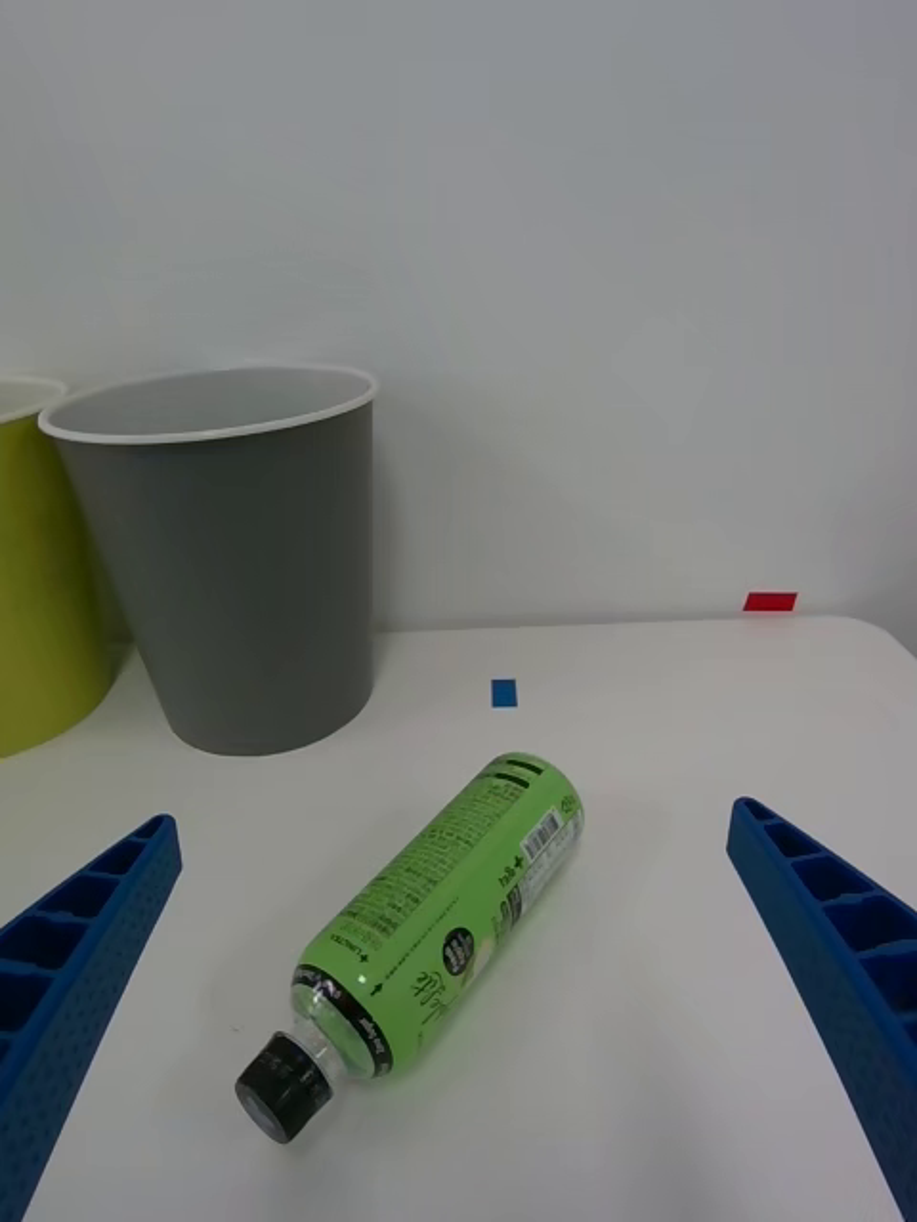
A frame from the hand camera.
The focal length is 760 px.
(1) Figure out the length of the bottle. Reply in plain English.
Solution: The span of the bottle along its longest direction is 20.5 cm.
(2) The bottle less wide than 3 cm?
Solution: No.
